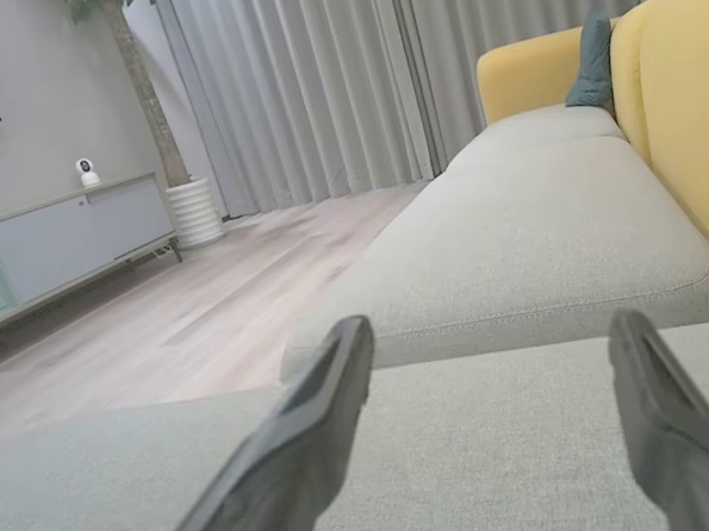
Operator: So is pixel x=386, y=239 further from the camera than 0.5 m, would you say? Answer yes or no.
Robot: yes
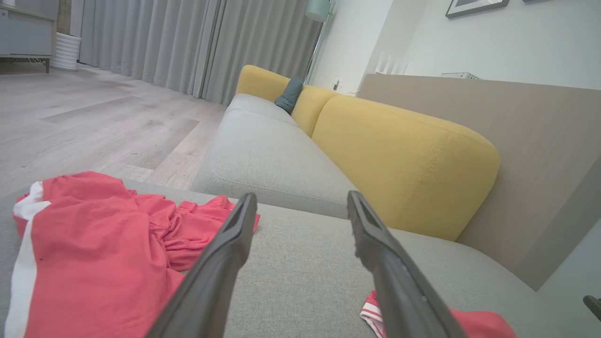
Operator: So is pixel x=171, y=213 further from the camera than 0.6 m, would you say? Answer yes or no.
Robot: no
